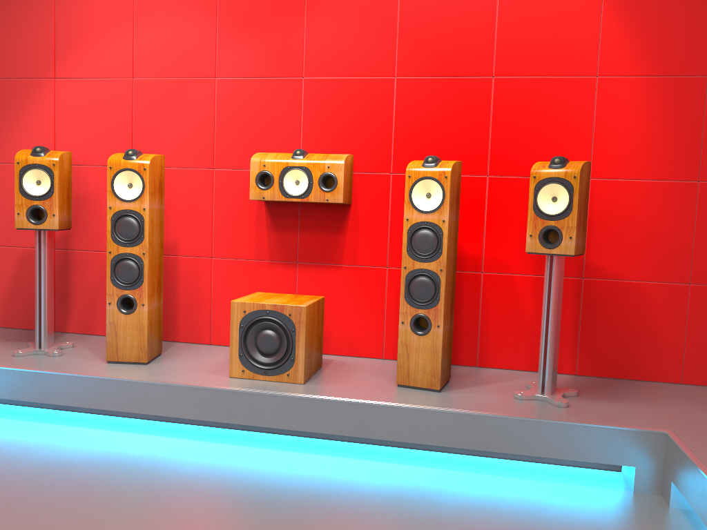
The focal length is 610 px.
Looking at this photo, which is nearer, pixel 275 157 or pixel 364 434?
pixel 364 434

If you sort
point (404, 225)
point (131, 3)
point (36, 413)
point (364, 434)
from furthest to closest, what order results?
point (131, 3), point (36, 413), point (404, 225), point (364, 434)

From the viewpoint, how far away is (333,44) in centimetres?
325

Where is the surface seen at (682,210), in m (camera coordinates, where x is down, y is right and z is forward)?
(-0.26, 1.60, 2.98)

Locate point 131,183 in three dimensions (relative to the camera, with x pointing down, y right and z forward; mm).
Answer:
(-392, -1073, 2959)

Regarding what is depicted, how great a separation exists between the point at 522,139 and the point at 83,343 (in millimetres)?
2619

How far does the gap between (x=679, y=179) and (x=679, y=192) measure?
0.06 metres

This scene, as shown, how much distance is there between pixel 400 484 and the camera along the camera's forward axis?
235 centimetres

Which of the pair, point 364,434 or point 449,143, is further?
point 449,143

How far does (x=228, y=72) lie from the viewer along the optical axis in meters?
3.37

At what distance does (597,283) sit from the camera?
3.08 m

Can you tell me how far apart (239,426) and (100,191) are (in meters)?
1.67

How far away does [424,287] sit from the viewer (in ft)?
8.90

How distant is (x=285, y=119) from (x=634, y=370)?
2237mm

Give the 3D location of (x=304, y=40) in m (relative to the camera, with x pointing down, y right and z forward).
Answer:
(-1.20, -0.26, 3.28)

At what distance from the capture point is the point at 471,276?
3.20m

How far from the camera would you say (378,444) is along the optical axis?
2.75m

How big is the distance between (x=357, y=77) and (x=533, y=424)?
195 cm

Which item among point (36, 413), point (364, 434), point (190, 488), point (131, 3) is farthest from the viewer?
point (131, 3)

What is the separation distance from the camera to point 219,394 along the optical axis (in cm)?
266

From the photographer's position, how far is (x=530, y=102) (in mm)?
3082

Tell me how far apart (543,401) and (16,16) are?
3.60m

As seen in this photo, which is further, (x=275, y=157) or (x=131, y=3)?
(x=131, y=3)
